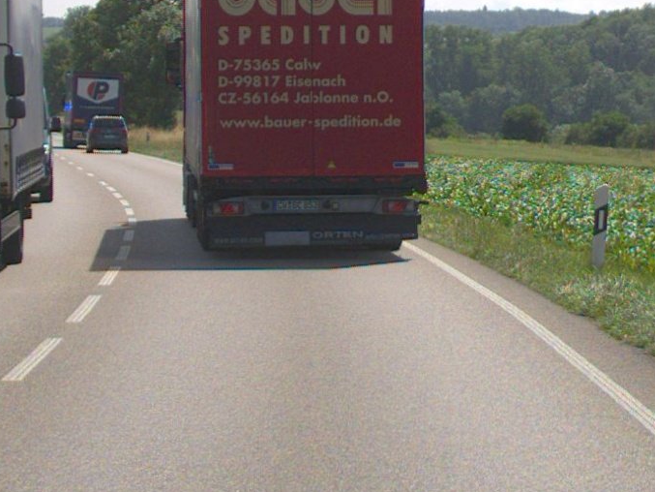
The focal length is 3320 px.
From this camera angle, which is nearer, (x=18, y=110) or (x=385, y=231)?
(x=18, y=110)

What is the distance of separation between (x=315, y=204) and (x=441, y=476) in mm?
22447

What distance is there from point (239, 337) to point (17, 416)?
20.8 ft

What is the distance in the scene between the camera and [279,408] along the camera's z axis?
59.2 ft

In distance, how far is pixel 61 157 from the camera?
35573mm

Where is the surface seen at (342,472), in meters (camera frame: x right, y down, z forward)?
(0.07, 0.99, 14.70)

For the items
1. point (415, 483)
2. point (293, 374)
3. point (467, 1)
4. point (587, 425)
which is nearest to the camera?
point (415, 483)

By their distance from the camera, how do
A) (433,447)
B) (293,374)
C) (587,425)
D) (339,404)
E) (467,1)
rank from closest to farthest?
(433,447)
(587,425)
(339,404)
(293,374)
(467,1)

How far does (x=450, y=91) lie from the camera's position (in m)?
36.3

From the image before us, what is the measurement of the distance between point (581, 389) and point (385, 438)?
295 cm

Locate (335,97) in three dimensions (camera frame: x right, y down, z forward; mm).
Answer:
(83, -1628, 36493)

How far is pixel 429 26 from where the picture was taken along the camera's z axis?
120 feet

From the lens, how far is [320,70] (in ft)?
120

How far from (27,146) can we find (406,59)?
4957mm

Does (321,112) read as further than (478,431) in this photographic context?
Yes

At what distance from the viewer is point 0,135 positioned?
31884 millimetres

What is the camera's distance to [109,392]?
1887 centimetres

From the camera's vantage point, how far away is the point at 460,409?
18.0 meters

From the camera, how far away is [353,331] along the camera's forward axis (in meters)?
24.4

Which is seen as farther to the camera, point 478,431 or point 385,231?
point 385,231

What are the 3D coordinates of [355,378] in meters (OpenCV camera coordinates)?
(0.17, 0.78, 19.75)

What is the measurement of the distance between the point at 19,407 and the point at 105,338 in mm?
5561

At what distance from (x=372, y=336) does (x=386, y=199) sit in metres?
13.1
